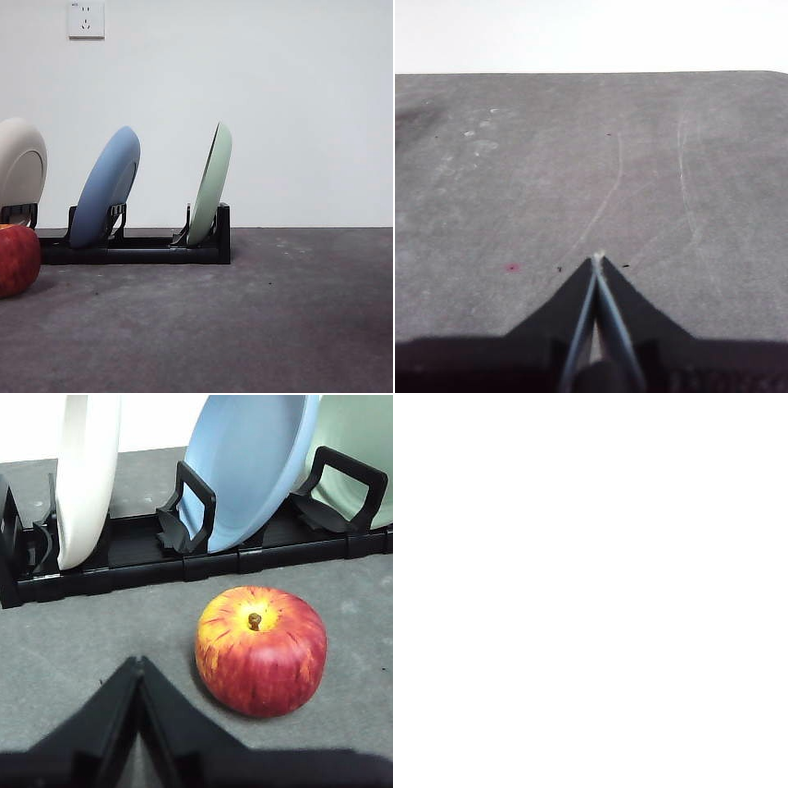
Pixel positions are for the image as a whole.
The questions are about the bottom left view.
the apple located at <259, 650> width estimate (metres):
0.07
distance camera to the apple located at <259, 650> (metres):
0.22
